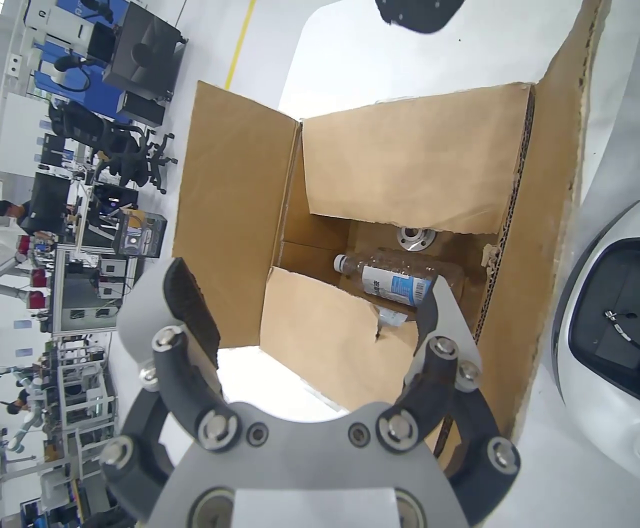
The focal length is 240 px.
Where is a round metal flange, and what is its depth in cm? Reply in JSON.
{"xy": [412, 239], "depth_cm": 34.4}
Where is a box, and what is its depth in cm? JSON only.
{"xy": [485, 165], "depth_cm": 18.7}
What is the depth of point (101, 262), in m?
2.763
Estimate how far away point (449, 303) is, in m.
0.098
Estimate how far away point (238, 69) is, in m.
1.924
